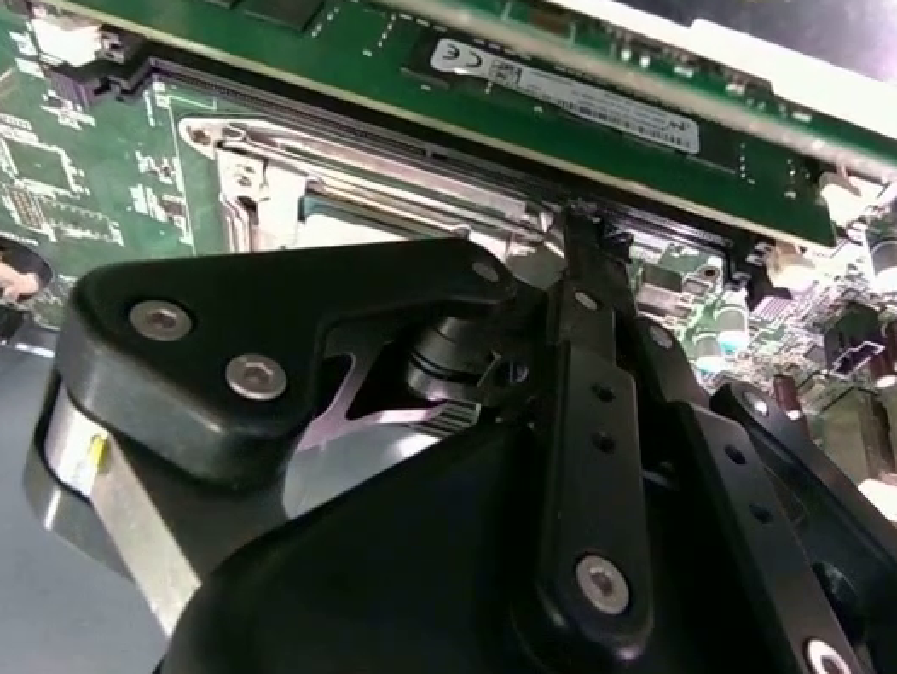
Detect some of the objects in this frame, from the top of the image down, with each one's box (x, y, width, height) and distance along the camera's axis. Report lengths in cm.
silver cylindrical capacitor: [715, 290, 35, 67], 17.4 cm
silver cylindrical capacitor: [692, 333, 31, 41], 18.1 cm

